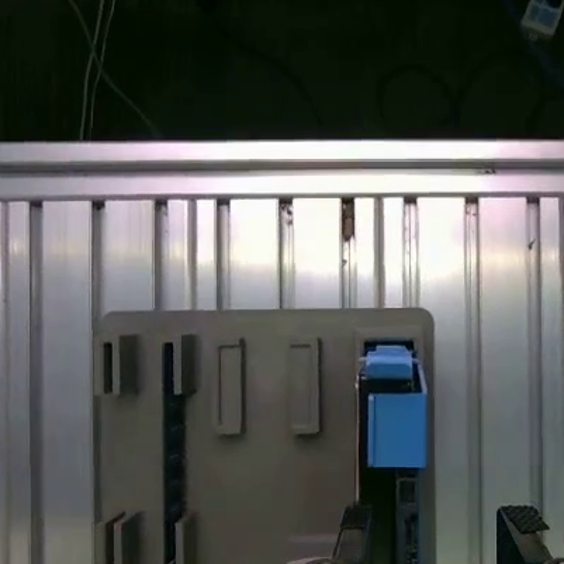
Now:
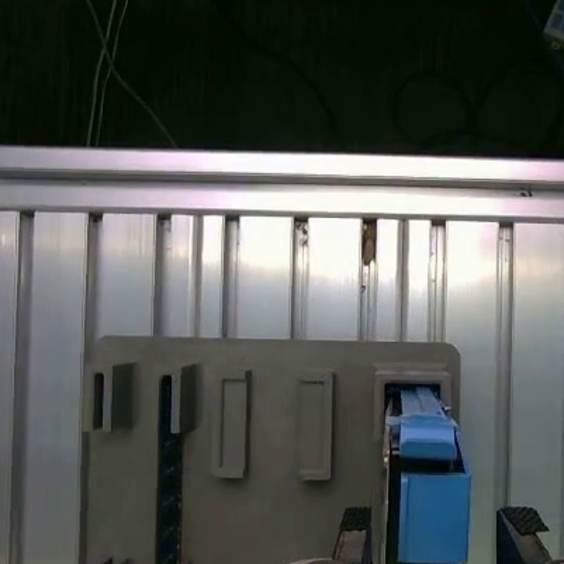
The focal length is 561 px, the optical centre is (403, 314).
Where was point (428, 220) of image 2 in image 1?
[401, 197]
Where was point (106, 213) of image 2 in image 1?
[107, 200]
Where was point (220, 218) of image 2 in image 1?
[212, 202]
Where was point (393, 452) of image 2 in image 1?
[361, 377]
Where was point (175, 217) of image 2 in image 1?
[171, 202]
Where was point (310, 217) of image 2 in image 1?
[294, 198]
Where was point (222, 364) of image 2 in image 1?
[218, 333]
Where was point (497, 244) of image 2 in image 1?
[464, 218]
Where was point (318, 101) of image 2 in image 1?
[304, 98]
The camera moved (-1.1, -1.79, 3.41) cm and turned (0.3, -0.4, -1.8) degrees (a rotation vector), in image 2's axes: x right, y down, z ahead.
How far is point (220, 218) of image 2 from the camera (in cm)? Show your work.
Match in image 1: (212, 202)
Lens distortion: small
Without the rotation = (212, 202) rotated by (-0.3, 0.4, 1.8) degrees = (220, 199)
Parallax in y = 199 - 218 = -19 px
Pixels from centre = 199 - 314 = -115 px
Depth = (focal length * move down - pixels from centre * move ahead) / parallax = (561 * (-1.79) - (-115) * 3.41) / (-19) = (-1004.19 - (-392.15)) / (-19) = -612.04 / (-19) = 32.2 cm
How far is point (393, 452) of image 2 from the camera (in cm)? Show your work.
Match in image 1: (361, 377)
Lens distortion: small
Without the rotation = (361, 377) rotated by (-0.3, 0.4, 1.8) degrees = (363, 379)
Parallax in y = 379 - 452 = -73 px
Pixels from centre = 379 - 314 = 65 px
Depth = (focal length * move down - pixels from centre * move ahead) / parallax = (561 * (-1.79) - 65 * 3.41) / (-73) = (-1004.19 - 221.65) / (-73) = -1225.84 / (-73) = 16.8 cm
